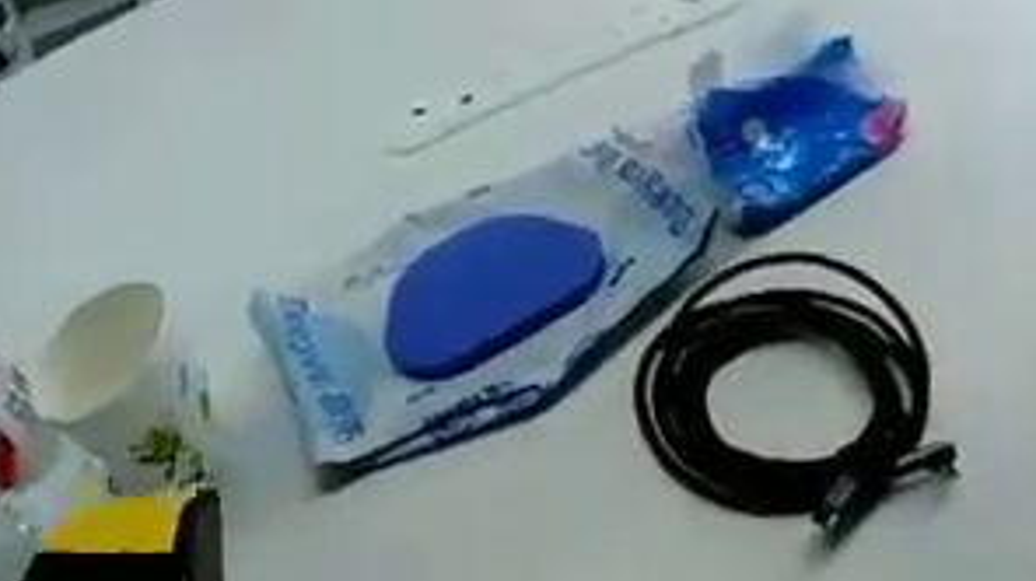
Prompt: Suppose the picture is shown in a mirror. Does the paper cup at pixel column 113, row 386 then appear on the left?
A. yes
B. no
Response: B

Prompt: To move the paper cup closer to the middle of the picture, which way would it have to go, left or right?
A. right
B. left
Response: A

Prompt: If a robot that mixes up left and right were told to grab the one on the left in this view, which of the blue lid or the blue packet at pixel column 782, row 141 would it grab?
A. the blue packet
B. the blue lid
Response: A

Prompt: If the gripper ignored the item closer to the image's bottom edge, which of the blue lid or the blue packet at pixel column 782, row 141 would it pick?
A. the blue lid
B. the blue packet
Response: B

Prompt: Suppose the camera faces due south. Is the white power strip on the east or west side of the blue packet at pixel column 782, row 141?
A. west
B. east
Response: B

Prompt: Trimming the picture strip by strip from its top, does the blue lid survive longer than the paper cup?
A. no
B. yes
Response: A

